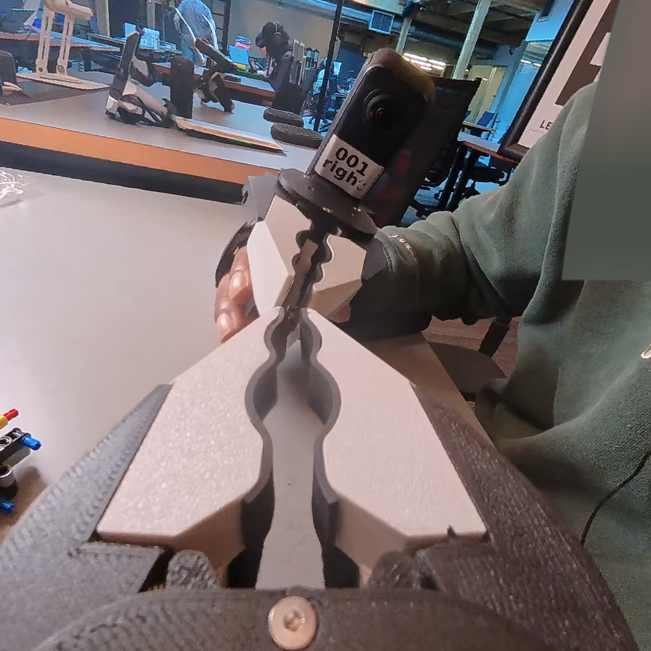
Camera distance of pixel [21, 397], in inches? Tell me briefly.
From where the picture was taken, pixel [21, 397] is about 9.2 in away.
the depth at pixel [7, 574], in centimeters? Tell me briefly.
The estimated depth of pixel [7, 574] from the camera is 5.3 cm.
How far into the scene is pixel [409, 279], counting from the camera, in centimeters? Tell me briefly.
Pixel [409, 279] appears at a camera distance of 39.7 cm.
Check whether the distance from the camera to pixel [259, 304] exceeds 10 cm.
Yes
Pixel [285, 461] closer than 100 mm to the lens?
No
